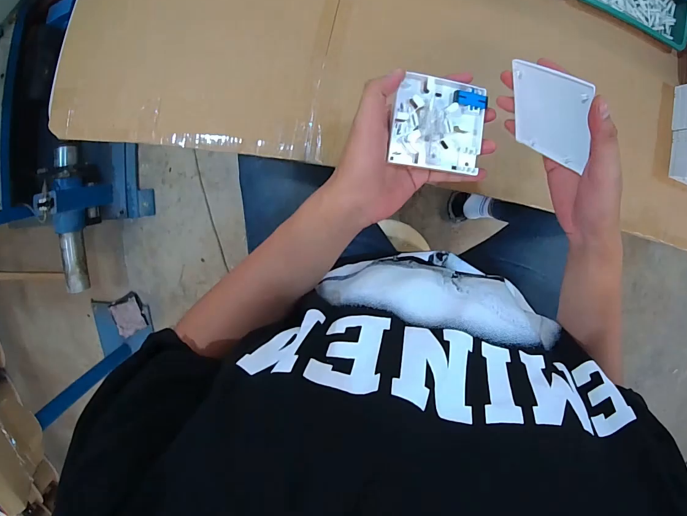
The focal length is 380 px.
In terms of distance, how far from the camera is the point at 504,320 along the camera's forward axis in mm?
309

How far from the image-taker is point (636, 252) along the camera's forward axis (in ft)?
3.65

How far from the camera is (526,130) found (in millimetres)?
309

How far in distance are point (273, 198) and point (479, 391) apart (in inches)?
15.55

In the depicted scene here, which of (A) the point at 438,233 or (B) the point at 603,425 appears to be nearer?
(B) the point at 603,425

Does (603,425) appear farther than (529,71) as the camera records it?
No

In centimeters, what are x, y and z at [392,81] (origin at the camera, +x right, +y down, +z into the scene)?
(3.7, -14.6, 28.6)

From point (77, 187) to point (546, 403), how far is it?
4.924 ft

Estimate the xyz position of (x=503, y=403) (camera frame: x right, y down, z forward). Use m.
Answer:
(0.107, 0.101, 0.227)

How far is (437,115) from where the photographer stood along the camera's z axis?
320 mm

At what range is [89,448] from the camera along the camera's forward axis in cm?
137.9

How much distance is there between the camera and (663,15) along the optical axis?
360 millimetres

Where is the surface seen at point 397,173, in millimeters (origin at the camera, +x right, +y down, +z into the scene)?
(50, -80, 347)

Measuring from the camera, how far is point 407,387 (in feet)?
0.74

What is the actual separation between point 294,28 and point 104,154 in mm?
1130

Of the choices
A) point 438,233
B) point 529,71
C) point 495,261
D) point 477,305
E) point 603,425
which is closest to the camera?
point 603,425

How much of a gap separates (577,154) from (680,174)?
15.09 inches

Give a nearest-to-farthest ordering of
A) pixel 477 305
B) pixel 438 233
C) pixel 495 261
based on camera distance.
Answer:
pixel 477 305, pixel 495 261, pixel 438 233

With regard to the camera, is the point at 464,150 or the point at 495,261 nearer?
the point at 464,150

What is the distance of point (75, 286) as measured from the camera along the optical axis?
115.8 cm

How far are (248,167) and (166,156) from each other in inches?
36.05

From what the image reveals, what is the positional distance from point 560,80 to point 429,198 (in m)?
0.97

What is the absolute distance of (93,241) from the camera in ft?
4.48
